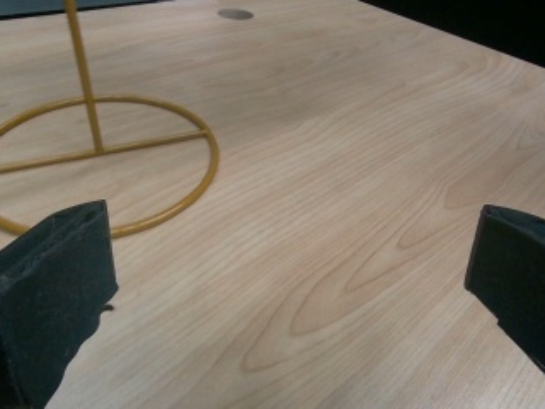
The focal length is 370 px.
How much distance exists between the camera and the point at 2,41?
36.8 cm

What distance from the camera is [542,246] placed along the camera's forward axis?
0.238ft

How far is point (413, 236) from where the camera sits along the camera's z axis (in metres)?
0.23

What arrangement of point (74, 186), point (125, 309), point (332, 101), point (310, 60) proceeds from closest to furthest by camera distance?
1. point (125, 309)
2. point (74, 186)
3. point (332, 101)
4. point (310, 60)

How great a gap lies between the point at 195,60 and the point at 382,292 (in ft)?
1.00

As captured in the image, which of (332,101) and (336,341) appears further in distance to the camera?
(332,101)

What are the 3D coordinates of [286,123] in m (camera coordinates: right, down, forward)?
(0.012, -0.068, 0.310)

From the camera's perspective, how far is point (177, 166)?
25.0cm

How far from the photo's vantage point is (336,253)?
211 millimetres

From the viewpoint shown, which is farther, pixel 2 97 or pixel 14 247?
pixel 2 97

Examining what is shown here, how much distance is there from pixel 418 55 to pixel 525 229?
0.46 metres

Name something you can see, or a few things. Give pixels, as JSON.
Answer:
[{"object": "base ring", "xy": [92, 161]}]

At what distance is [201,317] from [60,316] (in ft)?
0.36

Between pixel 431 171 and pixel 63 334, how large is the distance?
27.3 centimetres

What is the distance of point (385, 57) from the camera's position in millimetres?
453

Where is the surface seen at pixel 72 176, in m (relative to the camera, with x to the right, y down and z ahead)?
(-0.128, -0.018, 0.231)

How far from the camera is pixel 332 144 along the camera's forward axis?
29.6cm

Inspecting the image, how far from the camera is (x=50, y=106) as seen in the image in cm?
28.2
